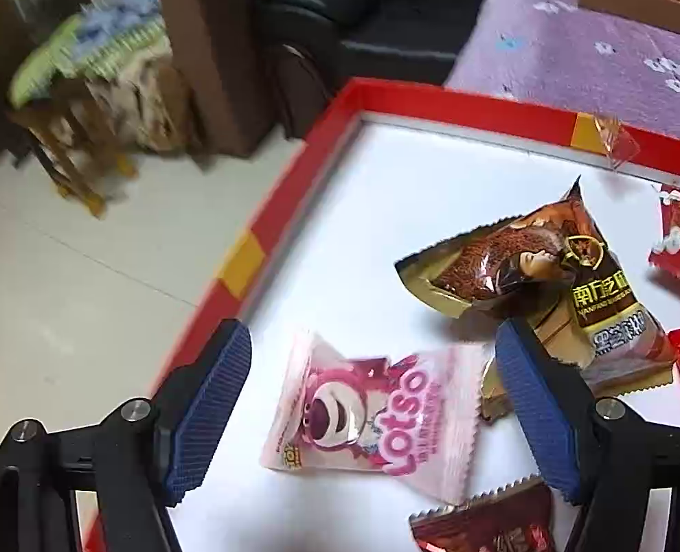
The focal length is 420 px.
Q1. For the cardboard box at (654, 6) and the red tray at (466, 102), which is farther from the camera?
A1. The cardboard box is more distant.

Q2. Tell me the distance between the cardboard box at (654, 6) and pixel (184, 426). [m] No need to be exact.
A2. Best guess: 0.49 metres.

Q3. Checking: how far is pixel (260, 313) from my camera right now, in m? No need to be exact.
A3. I'd estimate 0.18 metres.

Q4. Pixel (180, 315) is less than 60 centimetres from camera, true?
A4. no

